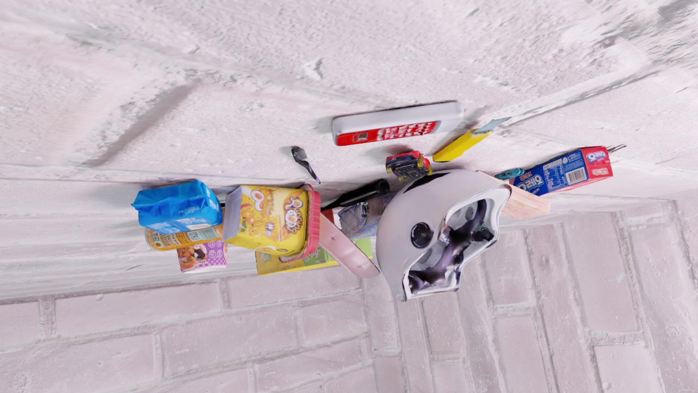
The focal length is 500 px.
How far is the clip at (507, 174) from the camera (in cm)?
92.6
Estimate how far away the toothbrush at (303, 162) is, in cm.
66.1
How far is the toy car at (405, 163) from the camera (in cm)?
67.5
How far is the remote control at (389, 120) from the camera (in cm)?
52.1
